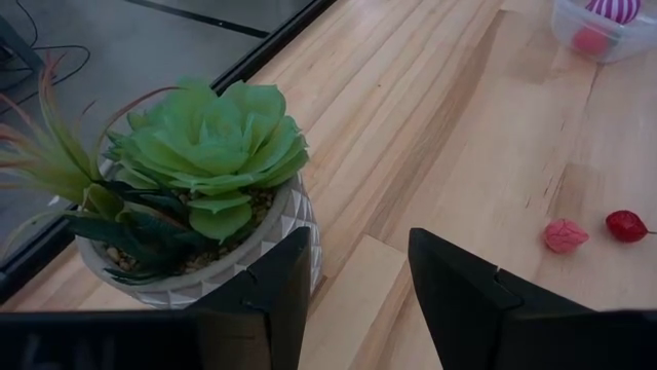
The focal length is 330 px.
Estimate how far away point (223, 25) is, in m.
2.40
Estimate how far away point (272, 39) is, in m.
0.48
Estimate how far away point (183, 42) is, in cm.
232.6
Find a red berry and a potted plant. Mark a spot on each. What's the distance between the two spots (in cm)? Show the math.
Red berry: pixel (626, 226), depth ≈ 25.9 cm
Potted plant: pixel (195, 201), depth ≈ 14.8 cm
Gap in the image plane ≈ 29.4 cm
Depth gap = 25.9 − 14.8 = 11.1 cm
Distance = √(gap in the image plane² + depth gap²) = √(29.4² + 11.1²) = 31.4 cm
